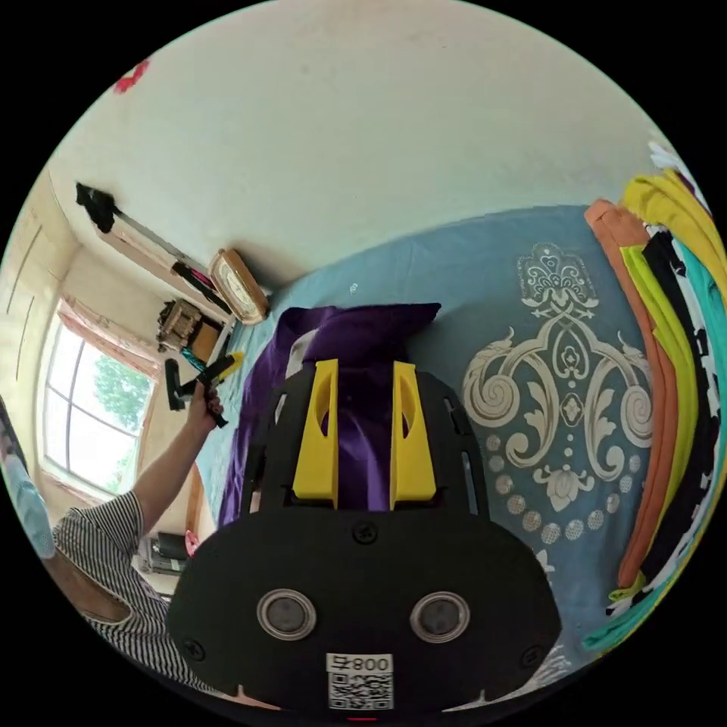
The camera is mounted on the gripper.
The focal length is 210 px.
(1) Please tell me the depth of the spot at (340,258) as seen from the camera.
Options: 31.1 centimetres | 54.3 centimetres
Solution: 54.3 centimetres
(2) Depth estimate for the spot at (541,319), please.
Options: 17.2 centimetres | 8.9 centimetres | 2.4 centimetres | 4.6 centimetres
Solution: 17.2 centimetres
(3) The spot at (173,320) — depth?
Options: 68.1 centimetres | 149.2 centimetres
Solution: 149.2 centimetres
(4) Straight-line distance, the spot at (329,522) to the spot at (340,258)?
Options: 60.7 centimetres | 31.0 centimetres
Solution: 60.7 centimetres
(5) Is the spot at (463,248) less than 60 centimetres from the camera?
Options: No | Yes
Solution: Yes
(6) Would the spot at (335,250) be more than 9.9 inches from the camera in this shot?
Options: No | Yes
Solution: Yes
